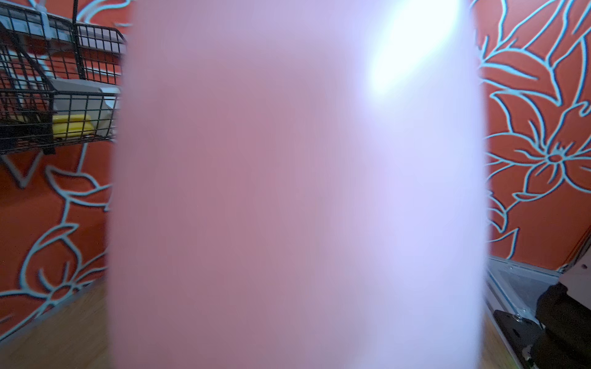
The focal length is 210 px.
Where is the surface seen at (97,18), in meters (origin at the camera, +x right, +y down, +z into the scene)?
(-0.319, -0.237, 0.325)

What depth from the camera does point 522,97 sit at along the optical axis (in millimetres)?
472

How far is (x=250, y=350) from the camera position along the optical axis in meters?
0.07

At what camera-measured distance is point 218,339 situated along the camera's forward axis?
6.5cm

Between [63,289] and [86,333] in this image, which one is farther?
[63,289]

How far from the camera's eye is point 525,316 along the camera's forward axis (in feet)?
1.36

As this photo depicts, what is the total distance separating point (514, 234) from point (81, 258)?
1.00 metres

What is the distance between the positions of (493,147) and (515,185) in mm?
113

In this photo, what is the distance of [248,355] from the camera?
0.07 meters

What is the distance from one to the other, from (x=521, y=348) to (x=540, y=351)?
23mm

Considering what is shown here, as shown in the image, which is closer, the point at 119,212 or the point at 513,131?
the point at 119,212

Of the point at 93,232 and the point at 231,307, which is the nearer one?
the point at 231,307

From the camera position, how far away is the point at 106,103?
0.24m

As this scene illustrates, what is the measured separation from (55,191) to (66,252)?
10.4 centimetres

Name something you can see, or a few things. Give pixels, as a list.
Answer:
- bottle [288, 192]

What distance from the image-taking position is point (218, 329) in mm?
69

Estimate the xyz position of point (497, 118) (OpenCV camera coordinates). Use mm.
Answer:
(480, -136, 498)

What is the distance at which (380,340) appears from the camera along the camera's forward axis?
72mm
